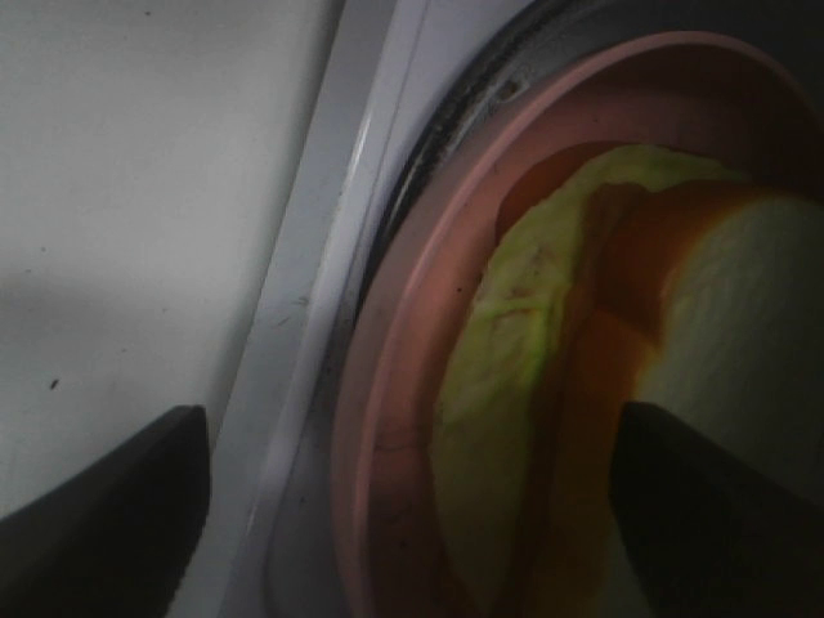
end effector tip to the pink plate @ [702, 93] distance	14.4cm.
